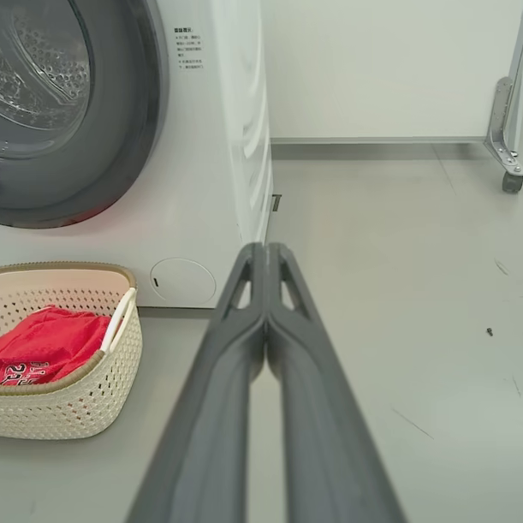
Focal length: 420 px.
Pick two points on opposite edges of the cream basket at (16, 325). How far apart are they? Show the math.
Physical size ≈ 25.3 cm
Endpoints: (16, 264), (16, 437)
Size in the image = 437 - 264 = 173 px
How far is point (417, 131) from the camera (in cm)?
107.8
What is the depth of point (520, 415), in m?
0.526
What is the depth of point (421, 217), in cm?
91.2
